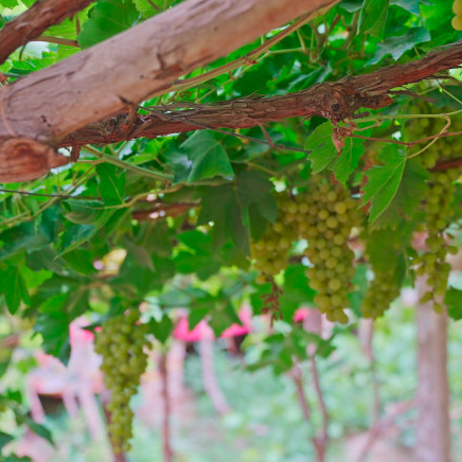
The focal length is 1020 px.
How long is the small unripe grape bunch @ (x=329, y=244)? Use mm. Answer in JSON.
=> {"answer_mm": 189}
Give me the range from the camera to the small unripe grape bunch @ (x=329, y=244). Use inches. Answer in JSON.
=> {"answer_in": 52.5}
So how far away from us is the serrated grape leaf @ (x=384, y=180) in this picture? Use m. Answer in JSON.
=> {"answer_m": 1.185}
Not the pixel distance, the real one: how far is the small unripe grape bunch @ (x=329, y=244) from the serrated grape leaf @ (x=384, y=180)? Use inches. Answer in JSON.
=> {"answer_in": 7.1}
